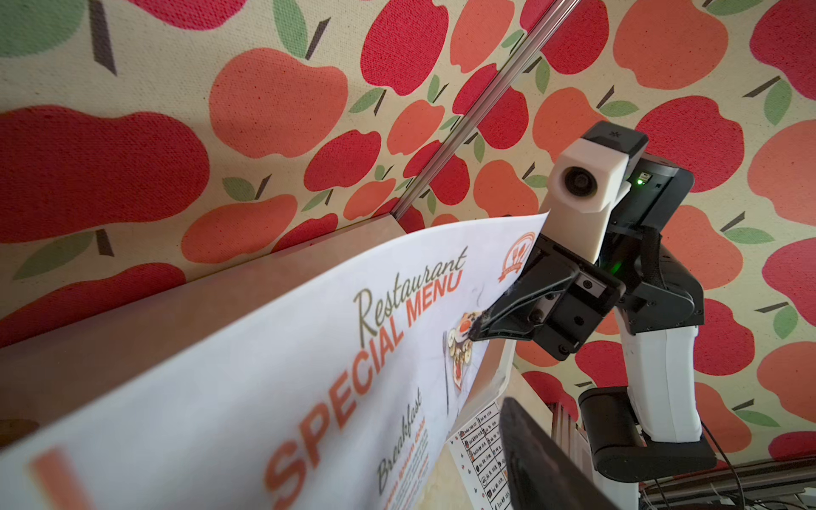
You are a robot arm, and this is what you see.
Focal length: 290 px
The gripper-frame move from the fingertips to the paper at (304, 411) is 22 mm to the left, 28 mm up and 20 mm back.
